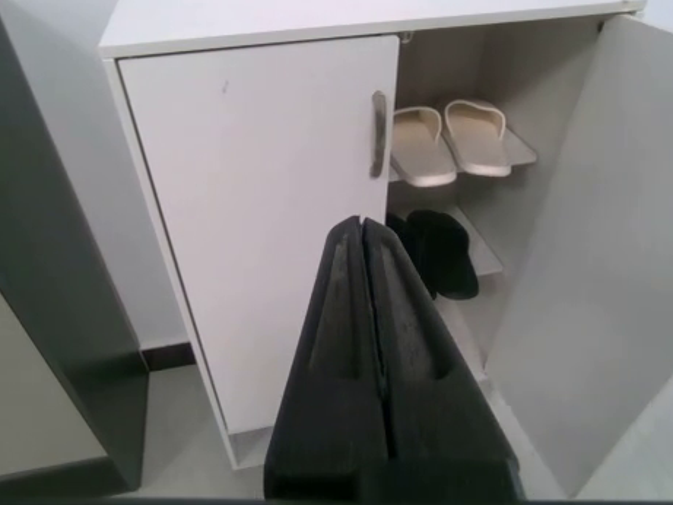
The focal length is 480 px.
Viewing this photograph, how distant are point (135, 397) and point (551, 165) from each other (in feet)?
2.503

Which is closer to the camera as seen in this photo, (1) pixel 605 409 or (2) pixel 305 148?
(2) pixel 305 148

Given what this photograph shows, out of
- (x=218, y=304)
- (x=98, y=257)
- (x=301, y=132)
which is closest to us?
(x=301, y=132)

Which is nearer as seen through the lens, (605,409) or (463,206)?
(605,409)

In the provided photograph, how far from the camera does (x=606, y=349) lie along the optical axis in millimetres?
565

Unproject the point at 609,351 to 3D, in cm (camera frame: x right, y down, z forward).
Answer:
(31.7, 11.5, 56.1)

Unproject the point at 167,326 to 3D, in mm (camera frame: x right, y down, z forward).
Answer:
(-325, 141, 903)

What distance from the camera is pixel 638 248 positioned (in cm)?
49.5

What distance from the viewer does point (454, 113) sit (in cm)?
63.8

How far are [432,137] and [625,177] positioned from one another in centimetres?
22.1

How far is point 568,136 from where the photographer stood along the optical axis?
55.6cm

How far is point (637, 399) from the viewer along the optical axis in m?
0.536

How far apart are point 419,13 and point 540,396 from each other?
55.0cm

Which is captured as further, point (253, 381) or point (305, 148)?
point (253, 381)

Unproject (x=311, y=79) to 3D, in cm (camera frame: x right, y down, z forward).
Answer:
(-2.2, -15.1, 41.7)

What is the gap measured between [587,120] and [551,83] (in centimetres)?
7.3

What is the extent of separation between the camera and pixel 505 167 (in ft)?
1.827

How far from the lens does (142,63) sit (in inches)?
14.86

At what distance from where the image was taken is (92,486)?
748 millimetres

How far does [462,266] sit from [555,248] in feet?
0.450

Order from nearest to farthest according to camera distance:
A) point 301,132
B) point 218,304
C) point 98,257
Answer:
point 301,132 < point 218,304 < point 98,257

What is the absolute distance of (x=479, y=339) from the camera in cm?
83.8

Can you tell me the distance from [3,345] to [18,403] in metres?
0.110
